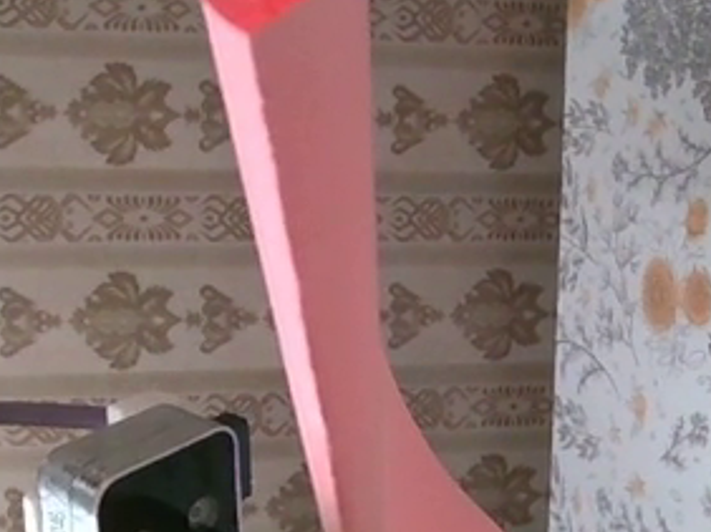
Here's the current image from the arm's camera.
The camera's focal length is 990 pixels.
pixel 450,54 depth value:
70.7 cm
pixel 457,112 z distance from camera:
71.2 cm
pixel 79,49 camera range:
66.7 cm
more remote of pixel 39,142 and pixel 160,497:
pixel 39,142
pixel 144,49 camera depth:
67.4 cm
